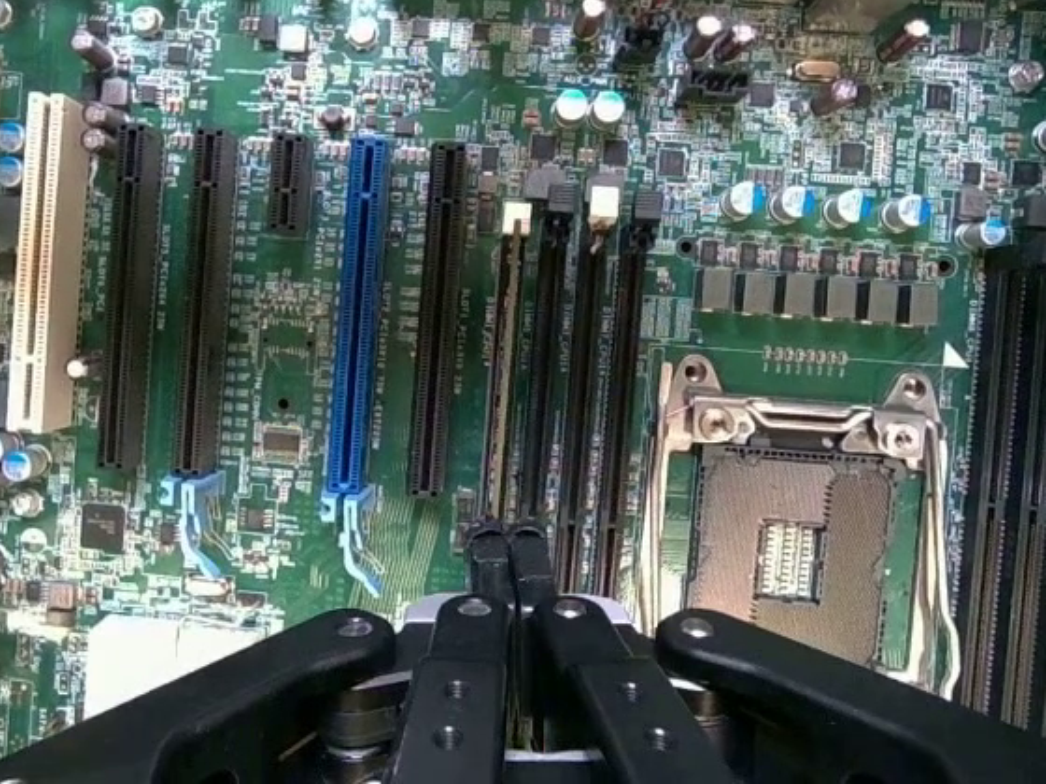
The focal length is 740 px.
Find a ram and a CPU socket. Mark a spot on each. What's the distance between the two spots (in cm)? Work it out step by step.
Ram: pixel (501, 376), depth: about 19.0 cm
CPU socket: pixel (792, 531), depth: about 18.8 cm
Gap in the image plane: about 8.5 cm
Depth gap = 19.0 - 18.8 = 0.2 cm
Straight-line distance = sqrt(gap in the image plane^2 + depth gap^2) = sqrt(8.5^2 + 0.2^2) = 8.5 cm
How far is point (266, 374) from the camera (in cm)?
19.6
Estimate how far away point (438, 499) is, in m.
0.193
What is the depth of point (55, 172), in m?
0.181
